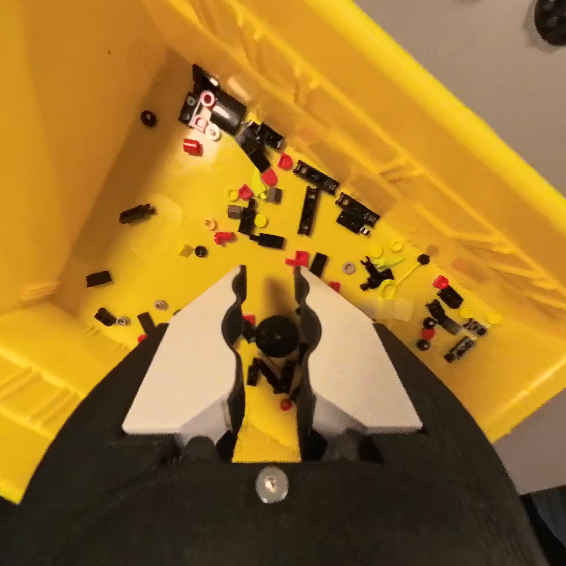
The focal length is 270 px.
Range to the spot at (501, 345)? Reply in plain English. The depth of the spot at (501, 345) is 17.8 centimetres.
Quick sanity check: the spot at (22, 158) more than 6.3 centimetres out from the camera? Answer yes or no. Yes.
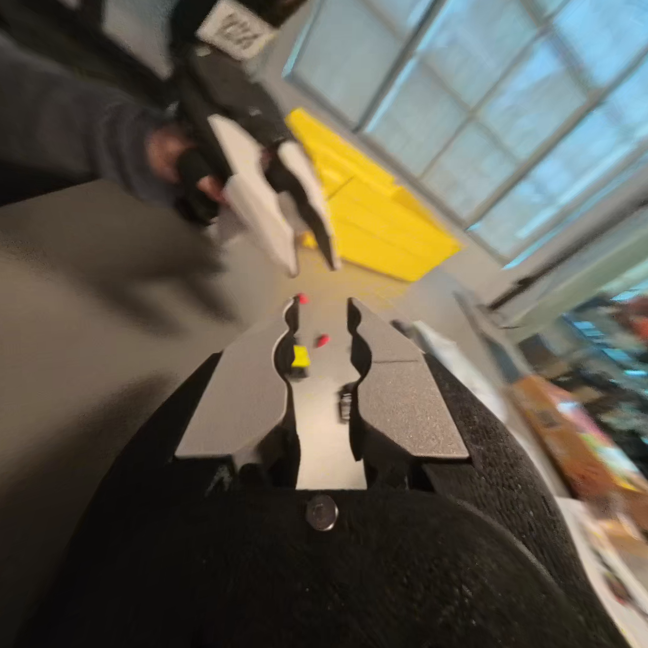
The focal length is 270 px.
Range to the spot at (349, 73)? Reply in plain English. The depth of the spot at (349, 73) is 224.2 centimetres.
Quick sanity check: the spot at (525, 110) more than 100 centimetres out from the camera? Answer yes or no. Yes.
